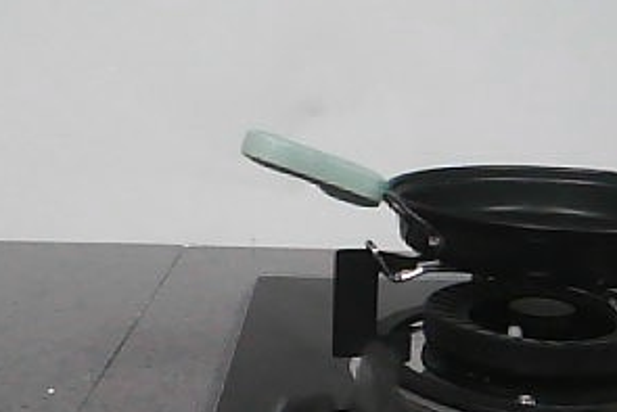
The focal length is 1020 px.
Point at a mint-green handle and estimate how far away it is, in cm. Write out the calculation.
Location: (335, 174)
Edges: (246, 140), (383, 195)
Size in pixels = √((383 − 246)² + (195 − 140)²) = 148 px
Actual size ≈ 5.9 cm
Depth = focal length × actual size / size in pixels = 1020 × 5.9 / 148 = 40.7 cm
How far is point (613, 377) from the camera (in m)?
0.432
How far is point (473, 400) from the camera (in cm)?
41.8
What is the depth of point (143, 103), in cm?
72.5
